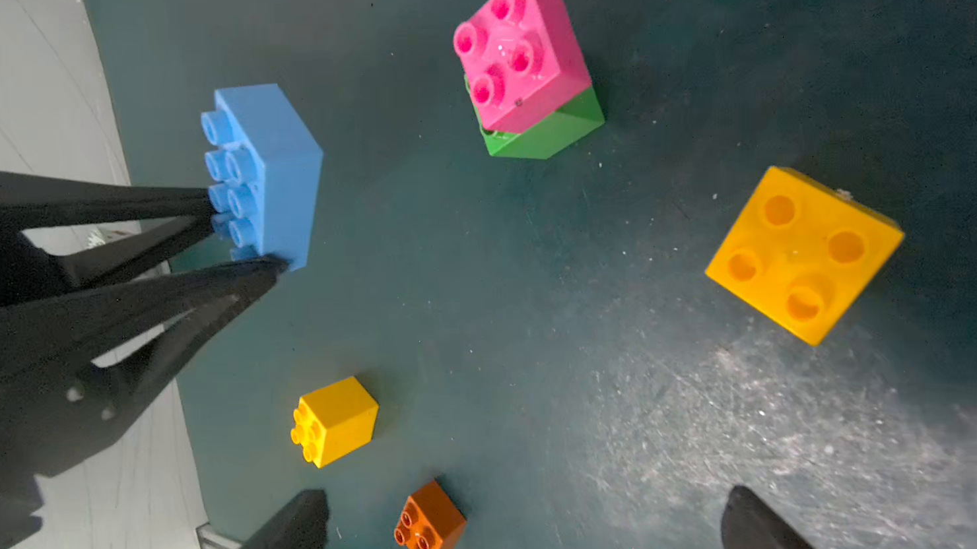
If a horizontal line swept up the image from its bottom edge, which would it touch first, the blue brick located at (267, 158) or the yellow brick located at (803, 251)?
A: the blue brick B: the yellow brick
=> B
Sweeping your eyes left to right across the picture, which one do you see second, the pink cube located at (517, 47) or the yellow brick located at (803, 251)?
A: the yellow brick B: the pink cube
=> A
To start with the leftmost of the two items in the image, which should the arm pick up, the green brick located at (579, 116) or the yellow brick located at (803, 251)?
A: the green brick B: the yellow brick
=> A
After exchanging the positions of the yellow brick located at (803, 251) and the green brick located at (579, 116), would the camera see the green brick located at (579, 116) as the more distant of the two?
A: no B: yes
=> A
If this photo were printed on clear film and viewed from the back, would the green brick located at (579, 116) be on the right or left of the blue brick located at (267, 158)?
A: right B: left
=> B
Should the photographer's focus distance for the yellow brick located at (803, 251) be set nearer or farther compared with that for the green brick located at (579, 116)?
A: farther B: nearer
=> B
